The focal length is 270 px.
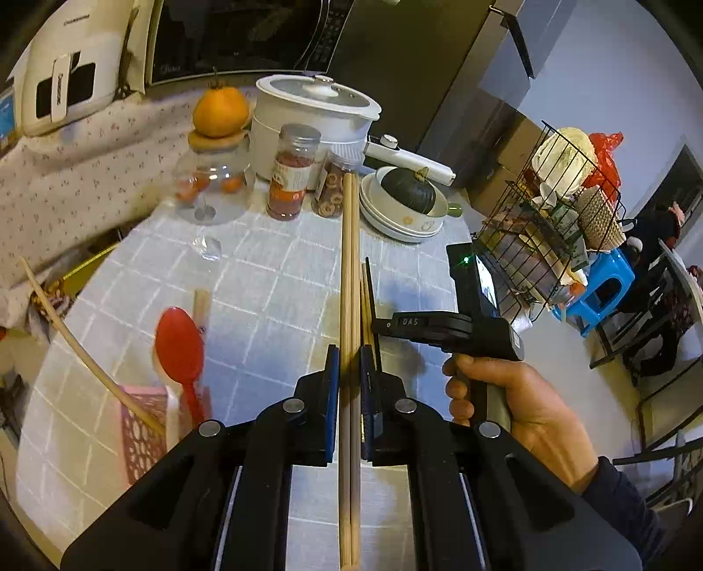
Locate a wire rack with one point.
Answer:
(545, 229)

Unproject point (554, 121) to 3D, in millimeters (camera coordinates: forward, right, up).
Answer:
(915, 1072, 877)

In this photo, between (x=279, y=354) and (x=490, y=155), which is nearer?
(x=279, y=354)

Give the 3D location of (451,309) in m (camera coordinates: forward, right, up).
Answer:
(0.420, 0.162, -0.036)

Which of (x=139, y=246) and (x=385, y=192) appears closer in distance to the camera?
(x=139, y=246)

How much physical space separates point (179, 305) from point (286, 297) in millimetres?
137

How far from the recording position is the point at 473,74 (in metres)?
0.469

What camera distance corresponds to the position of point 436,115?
600 mm

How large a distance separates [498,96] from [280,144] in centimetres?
80.7

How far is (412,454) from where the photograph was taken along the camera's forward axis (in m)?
0.061

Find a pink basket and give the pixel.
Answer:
(138, 424)

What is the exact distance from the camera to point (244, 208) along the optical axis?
40.3cm

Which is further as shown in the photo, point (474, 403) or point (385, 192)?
point (385, 192)

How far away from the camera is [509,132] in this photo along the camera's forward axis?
985mm

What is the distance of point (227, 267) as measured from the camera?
33.0 cm

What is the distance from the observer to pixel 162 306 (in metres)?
0.265

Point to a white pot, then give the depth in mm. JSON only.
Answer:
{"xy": [317, 110], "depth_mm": 337}

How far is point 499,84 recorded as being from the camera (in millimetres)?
565

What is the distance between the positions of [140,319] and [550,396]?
41.3cm

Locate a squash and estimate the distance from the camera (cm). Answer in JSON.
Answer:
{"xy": [411, 191], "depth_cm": 41.4}

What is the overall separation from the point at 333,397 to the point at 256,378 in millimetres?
214

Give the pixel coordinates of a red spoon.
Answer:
[181,347]
